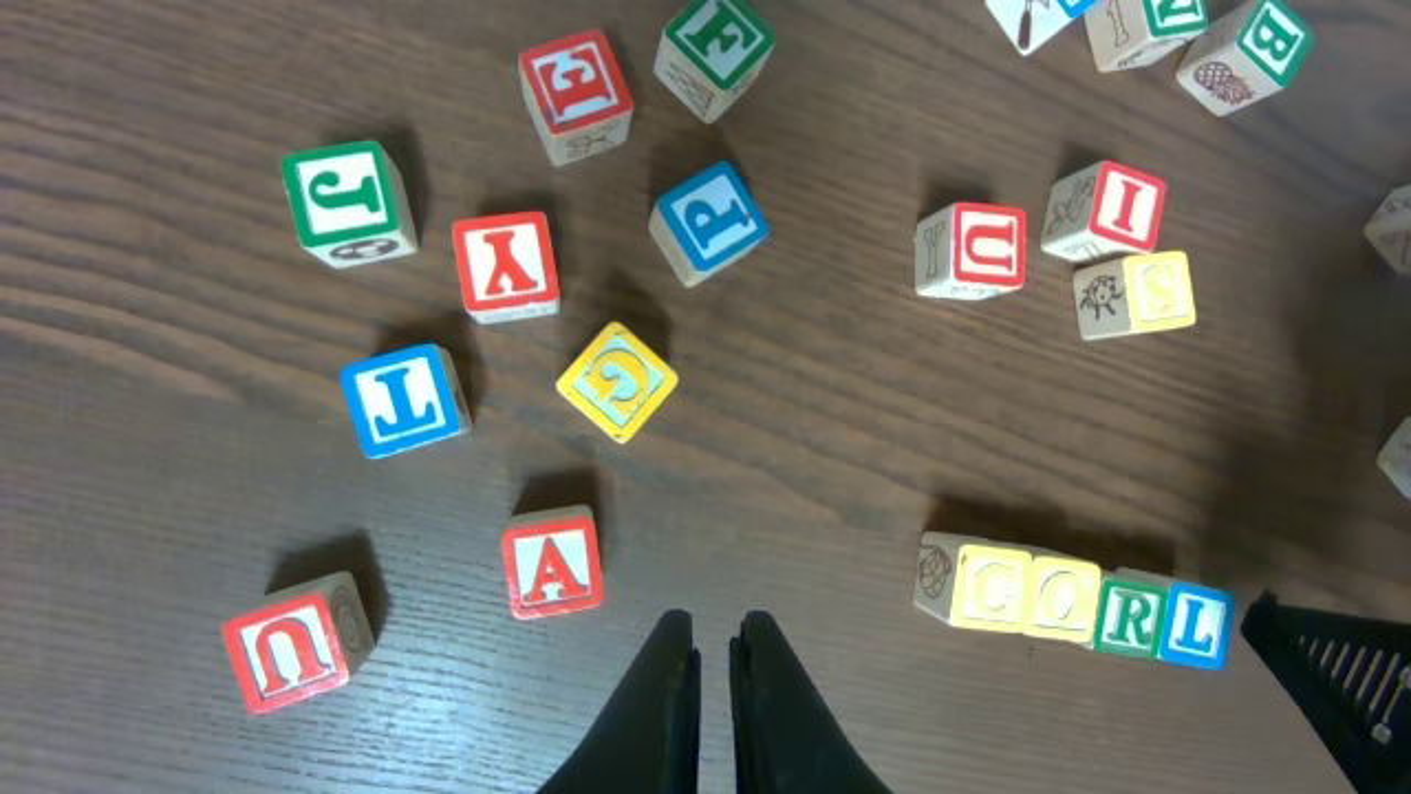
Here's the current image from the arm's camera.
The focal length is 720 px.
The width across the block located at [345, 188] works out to 3.3 cm.
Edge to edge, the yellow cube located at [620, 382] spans 3.0 cm.
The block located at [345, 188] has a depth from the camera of 22.1 cm.
